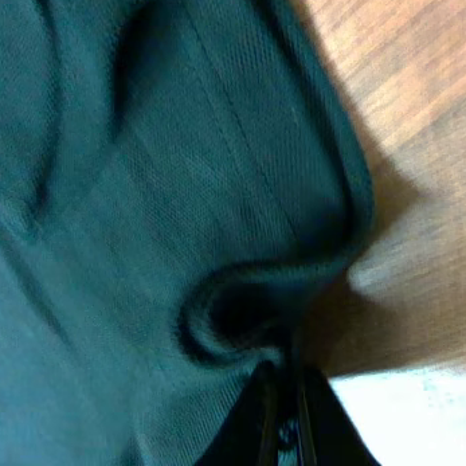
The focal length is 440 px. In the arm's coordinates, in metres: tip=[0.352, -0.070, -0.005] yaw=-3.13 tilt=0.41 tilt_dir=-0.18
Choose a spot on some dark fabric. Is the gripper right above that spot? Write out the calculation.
Dark fabric: pixel (121, 190)
Going straight down, the gripper lands at: (305, 365)
Error right in the image ≈ -0.046 m
Error up in the image ≈ 0.038 m
Image right, in the arm's axes = (cos(yaw), sin(yaw)) = (cos(-3.13), sin(-3.13)) = (-1.000, -0.012)
Image up, in the arm's axes = (-sin(yaw), cos(yaw)) = (0.012, -1.000)
Move = error right × image right + error up × image up = -0.046 × (-1.000, -0.012) + 0.038 × (0.012, -1.000) = (0.046, -0.037) m
Goal = tip + move = (0.352, -0.070) + (0.046, -0.037) = (0.398, -0.107) m
Length of the move = √(0.046² + (-0.037)²) = 0.059 m
Lined up (within 0.02 m)? 0.059 ≥ 0.02, so no
